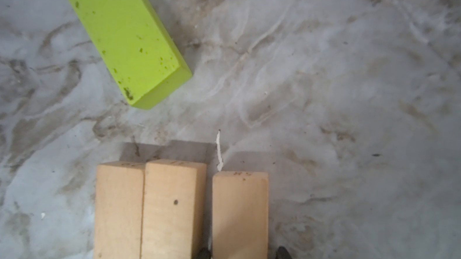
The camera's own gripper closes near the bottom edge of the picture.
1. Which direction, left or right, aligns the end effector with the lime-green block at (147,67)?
left
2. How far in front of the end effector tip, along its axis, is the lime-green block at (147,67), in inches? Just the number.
1.2
